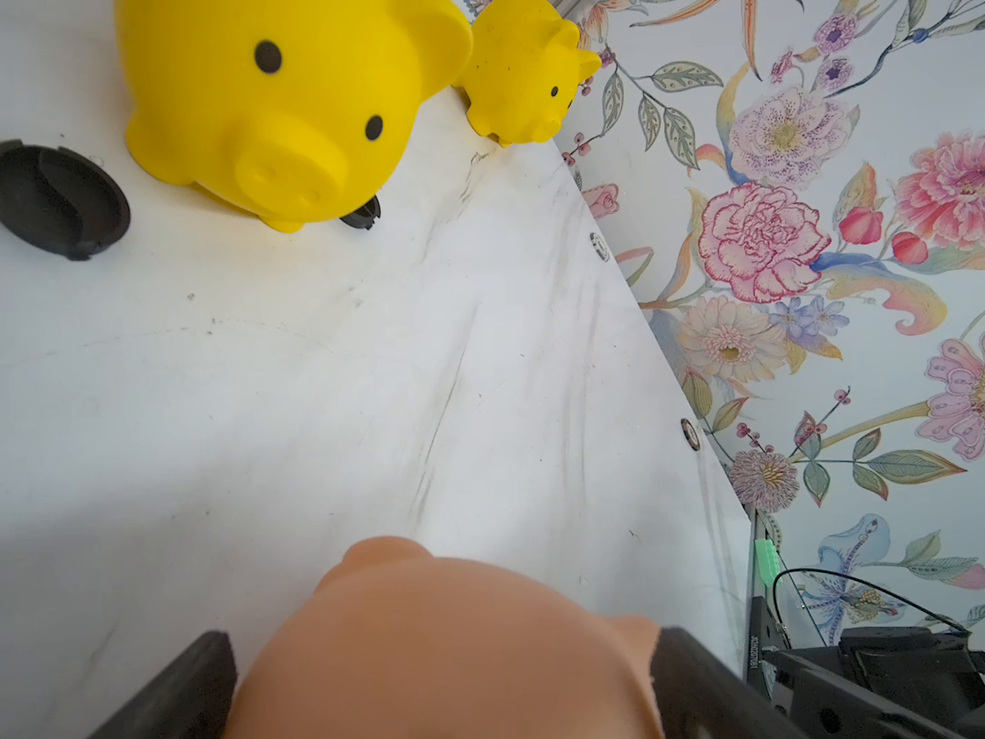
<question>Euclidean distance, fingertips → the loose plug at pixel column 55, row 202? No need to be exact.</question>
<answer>17cm away.</answer>
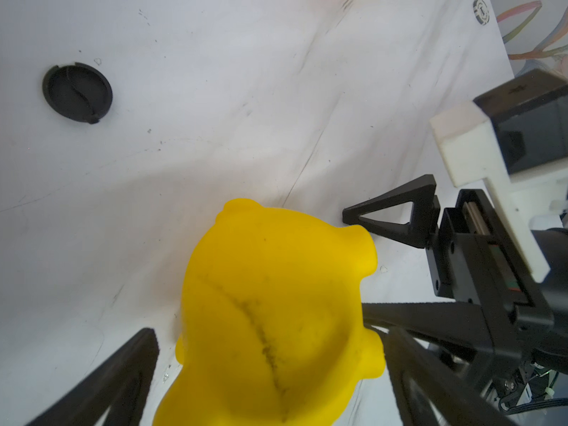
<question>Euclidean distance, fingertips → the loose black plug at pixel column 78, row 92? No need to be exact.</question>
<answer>18cm away.</answer>
